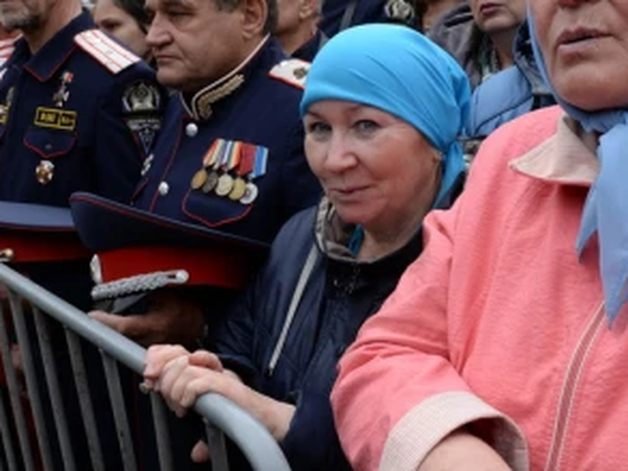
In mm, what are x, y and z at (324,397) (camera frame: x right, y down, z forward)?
(21, 307, 1781)

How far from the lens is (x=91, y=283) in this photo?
3.12 m

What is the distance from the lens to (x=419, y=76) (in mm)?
2088

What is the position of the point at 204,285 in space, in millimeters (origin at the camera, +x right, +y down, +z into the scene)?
(-281, 129, 2408)

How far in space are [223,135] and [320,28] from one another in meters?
2.45

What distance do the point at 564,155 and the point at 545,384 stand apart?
1.09ft

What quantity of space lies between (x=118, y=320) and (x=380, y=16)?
2.97 m

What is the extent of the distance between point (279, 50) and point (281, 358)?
1204 millimetres

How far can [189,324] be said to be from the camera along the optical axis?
2510mm

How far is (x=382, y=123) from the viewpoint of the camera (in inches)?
81.9

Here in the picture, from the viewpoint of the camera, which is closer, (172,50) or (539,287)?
(539,287)

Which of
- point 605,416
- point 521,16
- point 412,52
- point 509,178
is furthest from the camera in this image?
point 521,16

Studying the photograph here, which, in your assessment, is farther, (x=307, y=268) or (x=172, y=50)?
(x=172, y=50)

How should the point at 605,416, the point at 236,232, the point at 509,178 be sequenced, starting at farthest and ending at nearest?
the point at 236,232
the point at 509,178
the point at 605,416

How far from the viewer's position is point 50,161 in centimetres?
320

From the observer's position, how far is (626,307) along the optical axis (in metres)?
1.17

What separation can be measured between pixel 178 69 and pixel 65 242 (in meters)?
0.64

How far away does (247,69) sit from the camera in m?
2.77

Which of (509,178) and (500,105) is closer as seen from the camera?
(509,178)

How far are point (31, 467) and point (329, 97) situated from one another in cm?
130

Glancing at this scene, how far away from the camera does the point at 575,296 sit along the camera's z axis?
123 cm

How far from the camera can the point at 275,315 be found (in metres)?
2.14

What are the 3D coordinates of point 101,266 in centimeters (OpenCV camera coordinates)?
(-53, 8, 235)
